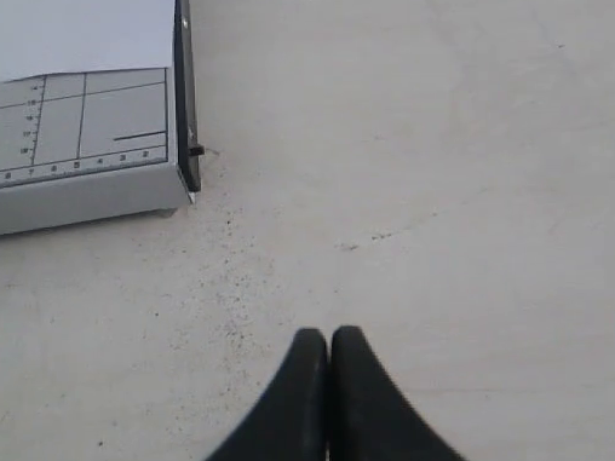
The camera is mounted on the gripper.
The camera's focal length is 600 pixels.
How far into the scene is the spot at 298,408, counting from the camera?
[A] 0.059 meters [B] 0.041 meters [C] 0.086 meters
[C] 0.086 meters
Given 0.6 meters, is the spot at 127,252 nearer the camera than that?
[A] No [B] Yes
[B] Yes
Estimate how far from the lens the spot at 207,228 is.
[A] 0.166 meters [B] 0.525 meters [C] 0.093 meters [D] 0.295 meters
[D] 0.295 meters
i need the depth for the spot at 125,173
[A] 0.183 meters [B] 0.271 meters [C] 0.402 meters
[B] 0.271 meters
